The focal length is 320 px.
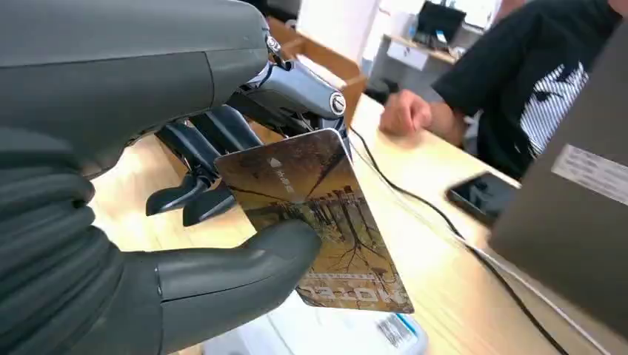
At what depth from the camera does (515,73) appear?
640mm

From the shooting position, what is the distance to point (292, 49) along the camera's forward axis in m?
0.379

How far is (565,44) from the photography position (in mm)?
560

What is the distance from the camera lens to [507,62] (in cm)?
63.2

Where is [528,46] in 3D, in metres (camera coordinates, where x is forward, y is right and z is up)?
(0.612, 0.414, 0.255)

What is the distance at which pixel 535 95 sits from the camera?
1.978 feet

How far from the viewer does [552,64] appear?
57.7 centimetres

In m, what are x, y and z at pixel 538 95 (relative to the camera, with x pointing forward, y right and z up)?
(0.599, 0.423, 0.159)

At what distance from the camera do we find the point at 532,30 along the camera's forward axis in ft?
1.967

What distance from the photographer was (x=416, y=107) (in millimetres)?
625

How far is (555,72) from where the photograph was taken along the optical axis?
57.3 centimetres
